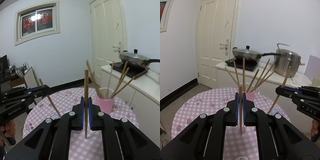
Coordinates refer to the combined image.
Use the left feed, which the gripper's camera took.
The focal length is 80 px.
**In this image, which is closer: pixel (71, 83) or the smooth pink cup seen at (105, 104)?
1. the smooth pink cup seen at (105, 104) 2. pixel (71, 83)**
1. the smooth pink cup seen at (105, 104)

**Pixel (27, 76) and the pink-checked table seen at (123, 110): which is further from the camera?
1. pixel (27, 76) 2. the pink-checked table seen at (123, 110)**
1. pixel (27, 76)

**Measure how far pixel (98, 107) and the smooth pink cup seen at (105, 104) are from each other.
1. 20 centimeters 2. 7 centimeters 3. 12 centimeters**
1. 20 centimeters

